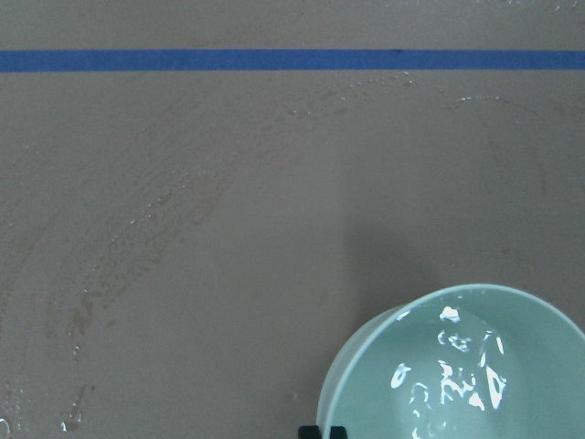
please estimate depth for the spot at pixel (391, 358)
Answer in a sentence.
From the lens, the spot at pixel (391, 358) is about 19.6 centimeters away.

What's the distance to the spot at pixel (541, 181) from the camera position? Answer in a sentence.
The spot at pixel (541, 181) sits 21.7 centimeters from the camera.

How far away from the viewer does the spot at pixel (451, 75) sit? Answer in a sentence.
The camera is separated from the spot at pixel (451, 75) by 21.5 centimeters.

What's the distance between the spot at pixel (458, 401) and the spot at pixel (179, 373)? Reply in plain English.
Straight-line distance, the spot at pixel (458, 401) to the spot at pixel (179, 373): 13.0 centimeters.

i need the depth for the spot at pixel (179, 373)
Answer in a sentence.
The z-distance from the camera to the spot at pixel (179, 373) is 19.4 centimeters.

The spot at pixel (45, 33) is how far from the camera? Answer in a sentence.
The distance between the lens and the spot at pixel (45, 33) is 19.4 centimeters.

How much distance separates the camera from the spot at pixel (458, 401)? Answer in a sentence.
Measured from the camera, the spot at pixel (458, 401) is 19.9 centimeters away.

